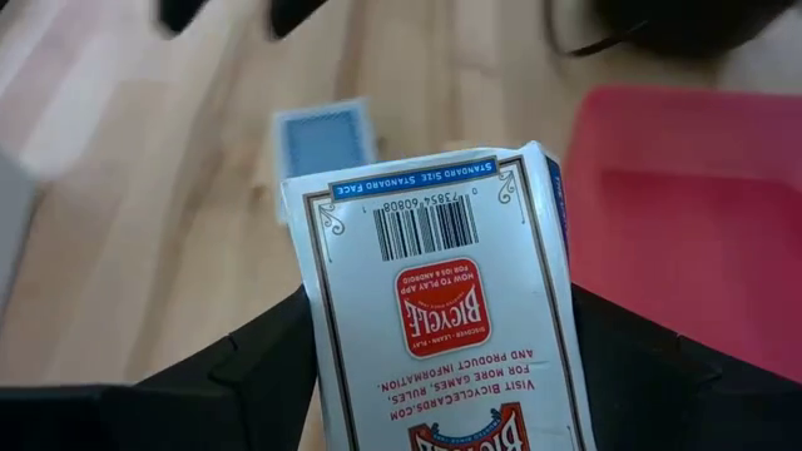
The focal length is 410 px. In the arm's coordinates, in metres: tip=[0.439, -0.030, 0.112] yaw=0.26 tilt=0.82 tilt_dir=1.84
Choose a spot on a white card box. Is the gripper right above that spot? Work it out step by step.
White card box: pixel (437, 312)
Spot straight below the gripper: (442, 299)
Offset right in the picture ≈ -0.002 m
Offset up in the picture ≈ -0.008 m
Picture right, in the arm's axes = (cos(yaw), sin(yaw)) = (cos(0.26), sin(0.26)) = (0.966, 0.257)
Picture up, in the arm's axes = (-sin(yaw), cos(yaw)) = (-0.257, 0.966)
Move = offset right × picture right + offset up × picture up = -0.002 × (0.966, 0.257) + (-0.008) × (-0.257, 0.966) = (0.000, -0.008) m
New position = tip + move = (0.439, -0.030) + (0.000, -0.008) = (0.439, -0.038) m
Distance to move = √(0.000² + (-0.008)²) = 0.008 m
Lined up (within 0.02 m)? 0.008 < 0.02, so yes
